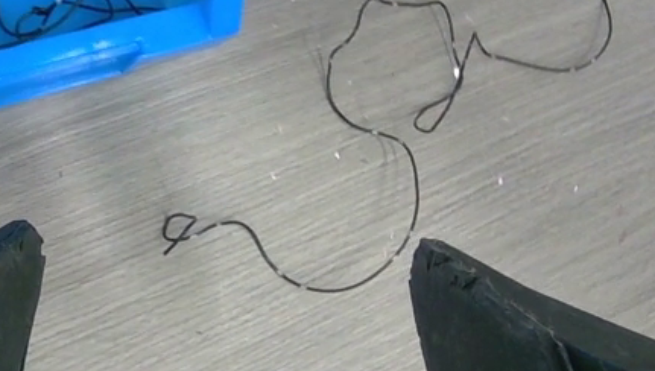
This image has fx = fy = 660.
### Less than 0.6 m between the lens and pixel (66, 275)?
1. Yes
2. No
1

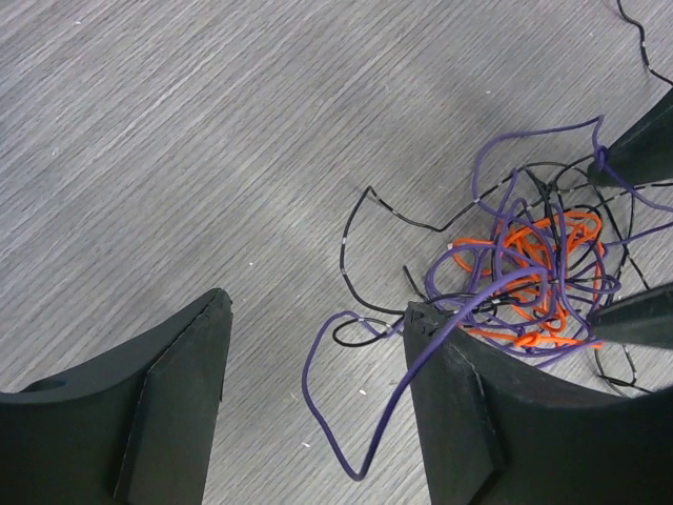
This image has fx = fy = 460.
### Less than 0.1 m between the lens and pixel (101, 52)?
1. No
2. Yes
1

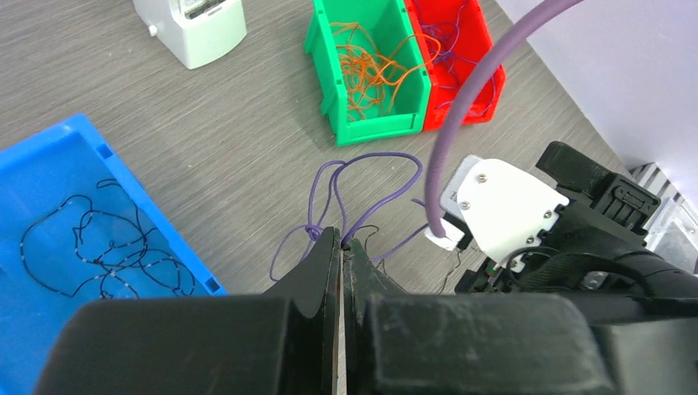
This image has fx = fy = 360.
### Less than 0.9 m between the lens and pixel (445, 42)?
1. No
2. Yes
2

